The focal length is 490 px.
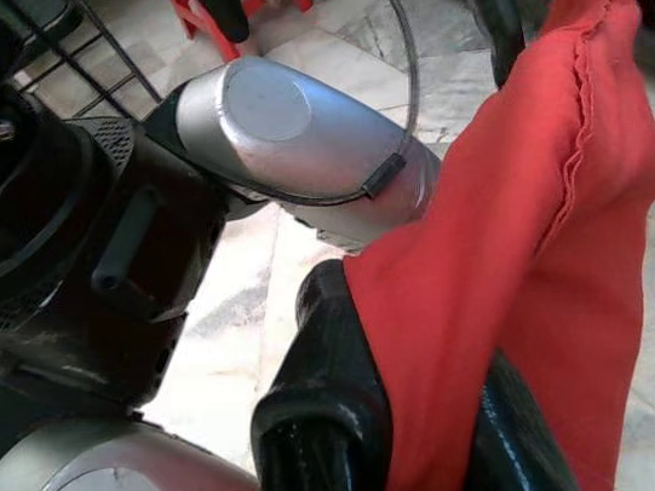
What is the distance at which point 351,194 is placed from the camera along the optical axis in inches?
11.77

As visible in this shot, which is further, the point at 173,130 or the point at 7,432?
the point at 173,130

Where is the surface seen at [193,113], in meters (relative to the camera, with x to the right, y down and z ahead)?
(-0.079, -0.078, 0.286)

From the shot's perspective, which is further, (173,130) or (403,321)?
(173,130)

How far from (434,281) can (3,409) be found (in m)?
0.26

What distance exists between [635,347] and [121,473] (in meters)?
0.20

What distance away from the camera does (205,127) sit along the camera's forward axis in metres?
0.28

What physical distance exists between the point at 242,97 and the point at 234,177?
47mm

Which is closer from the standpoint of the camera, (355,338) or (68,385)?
(355,338)

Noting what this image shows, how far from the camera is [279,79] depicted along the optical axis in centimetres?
29.3

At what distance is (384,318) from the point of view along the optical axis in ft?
0.21

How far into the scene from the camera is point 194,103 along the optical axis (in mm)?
286

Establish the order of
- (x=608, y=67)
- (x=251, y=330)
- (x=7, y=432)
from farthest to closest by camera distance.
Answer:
(x=251, y=330)
(x=7, y=432)
(x=608, y=67)

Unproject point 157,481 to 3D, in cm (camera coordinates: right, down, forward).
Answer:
(-7.1, 9.9, 20.7)

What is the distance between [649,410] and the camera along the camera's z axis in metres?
0.76

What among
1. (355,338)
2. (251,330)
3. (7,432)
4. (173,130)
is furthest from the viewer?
(251,330)

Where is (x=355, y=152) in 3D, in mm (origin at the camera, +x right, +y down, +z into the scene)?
(17, -57, 300)

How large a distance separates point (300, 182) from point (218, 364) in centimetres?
90.1

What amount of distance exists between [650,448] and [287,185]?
2.442 ft

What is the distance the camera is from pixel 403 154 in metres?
0.31

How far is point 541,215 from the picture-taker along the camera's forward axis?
0.07m

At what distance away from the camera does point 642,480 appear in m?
0.72

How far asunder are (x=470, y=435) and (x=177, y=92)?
292 mm
